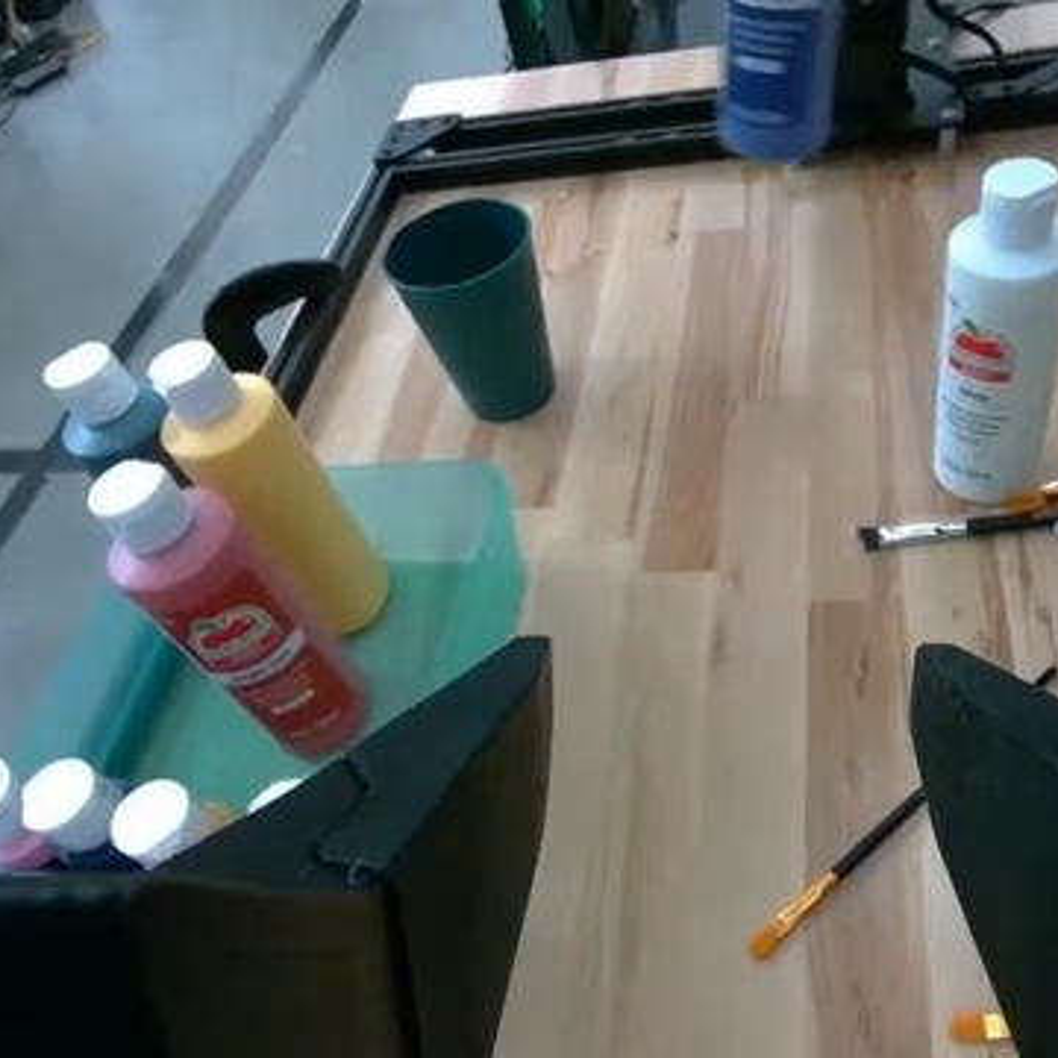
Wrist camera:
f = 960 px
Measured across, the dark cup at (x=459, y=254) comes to 67 mm.
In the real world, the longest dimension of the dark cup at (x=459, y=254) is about 119 mm.
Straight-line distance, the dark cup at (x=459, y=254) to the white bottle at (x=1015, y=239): 309 mm.
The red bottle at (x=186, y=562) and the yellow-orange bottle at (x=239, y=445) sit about 64 mm from each other.
